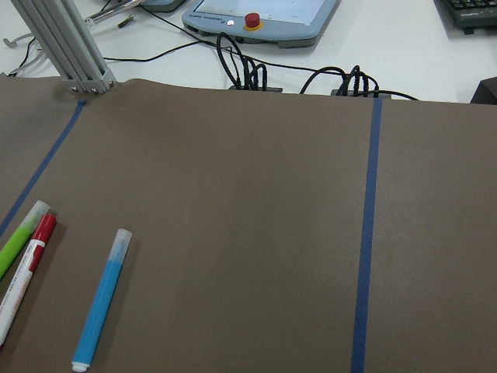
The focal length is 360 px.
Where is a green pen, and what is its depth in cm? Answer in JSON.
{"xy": [16, 242], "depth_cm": 38.5}
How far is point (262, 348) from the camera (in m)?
0.304
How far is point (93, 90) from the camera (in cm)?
51.4
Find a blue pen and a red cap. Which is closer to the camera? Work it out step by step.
Blue pen: pixel (85, 350), depth ≈ 31.2 cm
Red cap: pixel (42, 233), depth ≈ 38.9 cm
Compare the depths: 31.2 < 38.9
Closer: blue pen
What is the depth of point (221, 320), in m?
0.322
